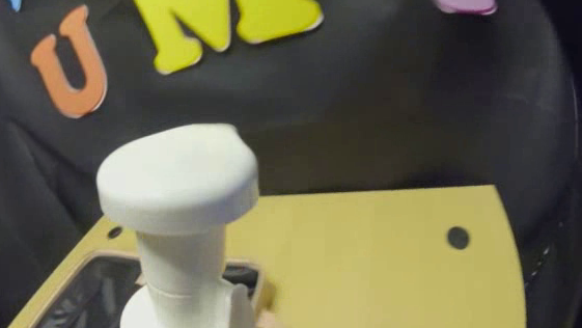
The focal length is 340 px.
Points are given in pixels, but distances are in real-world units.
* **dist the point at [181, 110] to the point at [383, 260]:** 54 centimeters
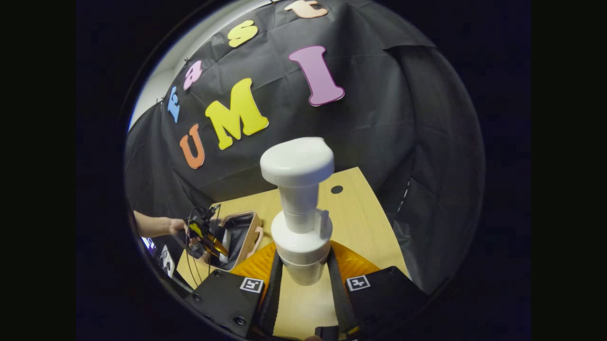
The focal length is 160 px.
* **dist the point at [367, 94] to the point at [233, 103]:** 63 centimeters
